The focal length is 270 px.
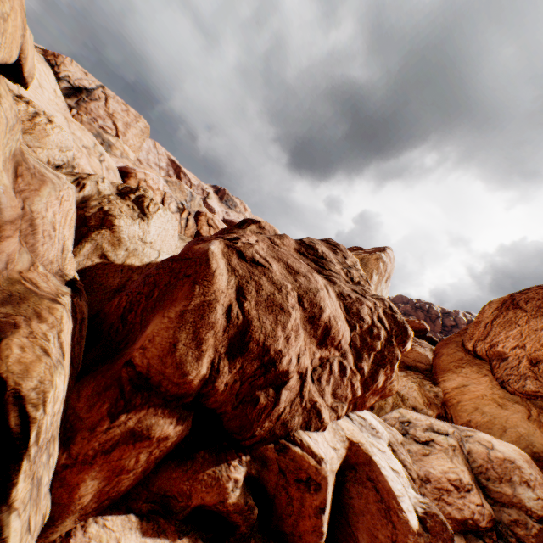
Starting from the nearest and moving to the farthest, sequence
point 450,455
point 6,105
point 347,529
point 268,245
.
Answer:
1. point 6,105
2. point 347,529
3. point 268,245
4. point 450,455

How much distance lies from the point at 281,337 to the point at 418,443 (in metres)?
16.3

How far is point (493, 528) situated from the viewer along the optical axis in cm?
1658

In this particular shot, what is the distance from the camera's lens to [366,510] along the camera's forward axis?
32.4ft

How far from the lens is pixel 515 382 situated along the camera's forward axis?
2311cm

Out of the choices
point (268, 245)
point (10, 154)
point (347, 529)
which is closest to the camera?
point (10, 154)

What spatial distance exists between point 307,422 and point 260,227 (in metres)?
14.0

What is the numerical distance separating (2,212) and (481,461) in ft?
92.2

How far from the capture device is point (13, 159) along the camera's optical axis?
9477 millimetres

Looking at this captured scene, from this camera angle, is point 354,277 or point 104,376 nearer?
point 104,376

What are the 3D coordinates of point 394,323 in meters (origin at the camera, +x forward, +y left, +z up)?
(16.19, -7.31, -3.11)

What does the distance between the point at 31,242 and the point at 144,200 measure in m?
12.3

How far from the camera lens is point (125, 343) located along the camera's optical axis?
1022 cm

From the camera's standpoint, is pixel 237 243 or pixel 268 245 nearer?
pixel 237 243

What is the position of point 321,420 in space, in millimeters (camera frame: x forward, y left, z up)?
(11359, -2112, -6230)

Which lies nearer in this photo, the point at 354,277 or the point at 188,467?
the point at 188,467

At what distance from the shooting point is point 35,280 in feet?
28.0

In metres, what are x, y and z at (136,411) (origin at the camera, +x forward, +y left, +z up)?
(8.26, 4.12, -4.25)

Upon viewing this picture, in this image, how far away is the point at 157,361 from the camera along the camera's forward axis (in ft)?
28.9

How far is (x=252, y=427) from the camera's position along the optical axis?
9984 millimetres

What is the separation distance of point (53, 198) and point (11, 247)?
4.08 m

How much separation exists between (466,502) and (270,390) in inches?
639

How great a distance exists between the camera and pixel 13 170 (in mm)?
9570
